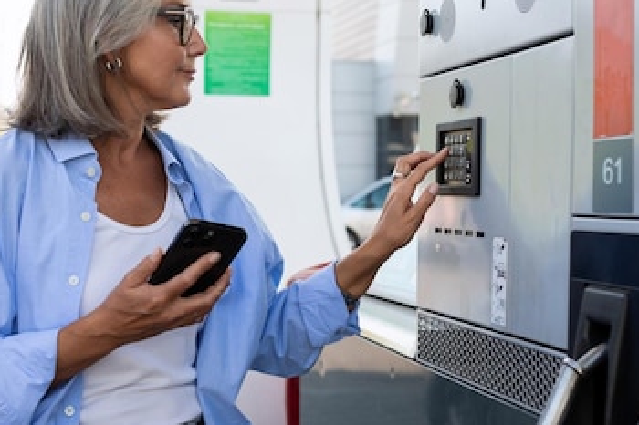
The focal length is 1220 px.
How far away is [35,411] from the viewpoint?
1.94 metres

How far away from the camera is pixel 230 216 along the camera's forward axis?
2.26 metres

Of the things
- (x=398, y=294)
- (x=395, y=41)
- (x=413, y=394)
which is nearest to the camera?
(x=413, y=394)

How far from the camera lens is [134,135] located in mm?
2179

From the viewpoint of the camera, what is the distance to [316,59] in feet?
16.8

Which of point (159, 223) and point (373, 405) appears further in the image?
point (373, 405)

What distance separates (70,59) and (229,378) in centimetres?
62

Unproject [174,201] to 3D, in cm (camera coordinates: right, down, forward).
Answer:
(-26, -2, 220)

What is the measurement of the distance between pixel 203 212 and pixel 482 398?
0.60 meters

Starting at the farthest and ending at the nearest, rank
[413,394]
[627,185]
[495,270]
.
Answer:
[413,394]
[495,270]
[627,185]

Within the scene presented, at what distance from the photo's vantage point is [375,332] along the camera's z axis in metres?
3.00

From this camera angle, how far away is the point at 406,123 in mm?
17088

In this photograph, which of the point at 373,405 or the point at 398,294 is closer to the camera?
the point at 373,405

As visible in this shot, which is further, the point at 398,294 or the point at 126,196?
the point at 398,294

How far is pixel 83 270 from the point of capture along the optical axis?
2.01 m

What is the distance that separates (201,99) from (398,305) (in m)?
1.77

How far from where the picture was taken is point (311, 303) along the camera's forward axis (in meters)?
2.28

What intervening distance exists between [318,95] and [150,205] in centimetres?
301

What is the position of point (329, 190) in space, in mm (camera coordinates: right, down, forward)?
(42, -93, 5163)

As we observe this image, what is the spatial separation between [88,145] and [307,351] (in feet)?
1.90

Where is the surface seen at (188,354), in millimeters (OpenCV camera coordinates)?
(-231, 252, 2149)

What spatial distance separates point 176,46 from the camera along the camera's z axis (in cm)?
210

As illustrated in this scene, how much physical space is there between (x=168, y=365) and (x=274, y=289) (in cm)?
35
